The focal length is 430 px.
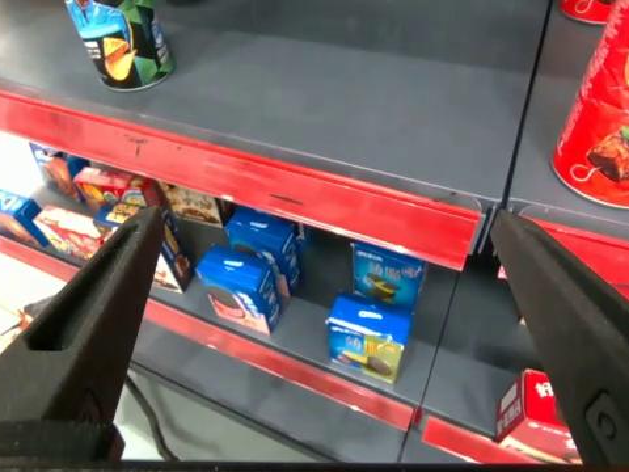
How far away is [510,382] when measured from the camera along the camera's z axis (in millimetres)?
594

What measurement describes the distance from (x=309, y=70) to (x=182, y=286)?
1.564ft

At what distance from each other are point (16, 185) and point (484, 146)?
3.264 ft

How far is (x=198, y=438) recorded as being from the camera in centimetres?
102.4

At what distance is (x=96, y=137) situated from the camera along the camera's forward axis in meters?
0.36

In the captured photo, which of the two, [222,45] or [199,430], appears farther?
[199,430]

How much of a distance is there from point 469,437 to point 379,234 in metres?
0.41

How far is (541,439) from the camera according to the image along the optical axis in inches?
19.16

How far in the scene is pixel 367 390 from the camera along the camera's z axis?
0.61m

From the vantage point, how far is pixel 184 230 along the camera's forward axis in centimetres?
86.2

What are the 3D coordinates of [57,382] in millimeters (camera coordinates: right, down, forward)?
(-42, 24, 68)

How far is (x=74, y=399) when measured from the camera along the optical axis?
71mm

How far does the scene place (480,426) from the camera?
56.0 cm

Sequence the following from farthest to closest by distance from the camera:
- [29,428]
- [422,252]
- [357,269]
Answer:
[357,269]
[422,252]
[29,428]

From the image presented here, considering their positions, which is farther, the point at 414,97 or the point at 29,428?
the point at 414,97

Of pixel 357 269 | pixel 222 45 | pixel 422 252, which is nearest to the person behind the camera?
pixel 422 252

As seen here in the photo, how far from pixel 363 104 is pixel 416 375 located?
0.43 m

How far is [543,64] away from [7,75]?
0.48m

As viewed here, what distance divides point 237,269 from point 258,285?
3.7cm

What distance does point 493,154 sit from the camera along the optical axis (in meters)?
0.28

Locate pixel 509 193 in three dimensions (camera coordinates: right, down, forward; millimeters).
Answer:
(117, -26, 261)

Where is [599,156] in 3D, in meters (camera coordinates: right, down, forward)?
(0.152, -0.042, 0.232)
